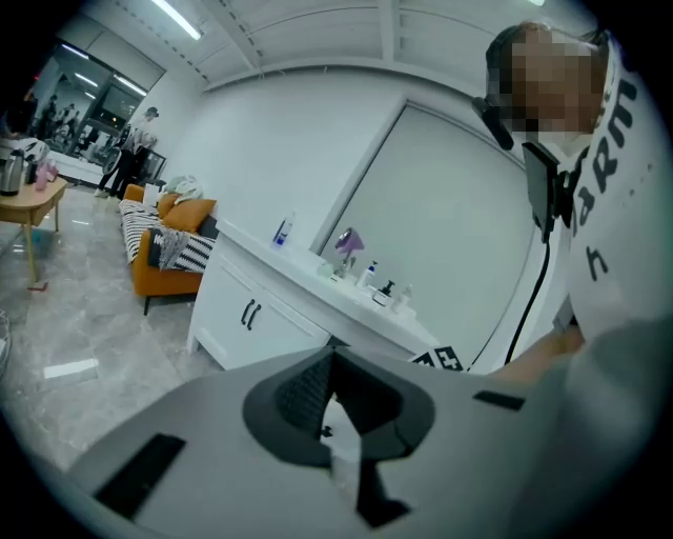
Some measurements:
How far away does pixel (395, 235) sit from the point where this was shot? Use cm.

Estimated at 108.6 centimetres.

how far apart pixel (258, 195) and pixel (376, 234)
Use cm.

Just about 98.8 centimetres.

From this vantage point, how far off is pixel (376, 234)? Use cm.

The depth is 111.5 centimetres.

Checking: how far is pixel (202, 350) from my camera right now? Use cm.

It's 73.5 centimetres away.

